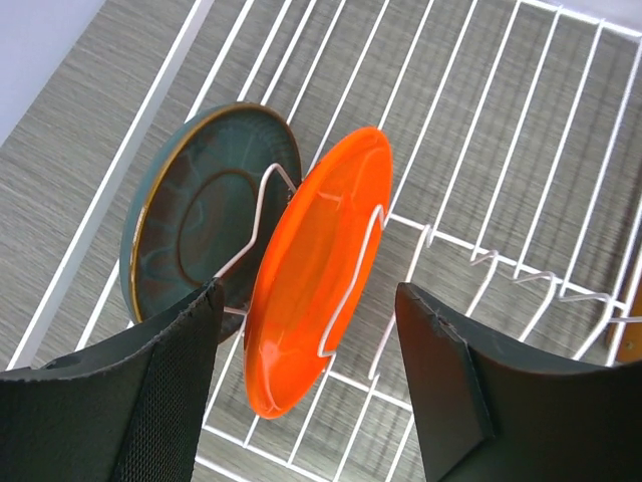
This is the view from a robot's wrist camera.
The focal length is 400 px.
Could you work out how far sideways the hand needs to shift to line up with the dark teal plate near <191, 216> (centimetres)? 5.9 centimetres left, more or less.
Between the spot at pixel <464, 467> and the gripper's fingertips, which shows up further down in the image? In the image, the spot at pixel <464, 467> appears further down.
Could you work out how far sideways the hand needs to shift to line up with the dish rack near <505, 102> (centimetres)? 14.2 centimetres right, more or less.
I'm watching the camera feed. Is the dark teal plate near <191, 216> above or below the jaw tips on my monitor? The dark teal plate near <191, 216> appears above the jaw tips in the image.
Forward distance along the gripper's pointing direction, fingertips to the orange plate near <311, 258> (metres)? 0.037 metres forward.
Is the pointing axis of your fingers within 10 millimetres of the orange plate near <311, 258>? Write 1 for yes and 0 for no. 0
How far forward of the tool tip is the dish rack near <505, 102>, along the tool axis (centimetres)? 18.6 centimetres along the approach axis.
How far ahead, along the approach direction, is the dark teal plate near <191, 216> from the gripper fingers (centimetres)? Still 5.0 centimetres.
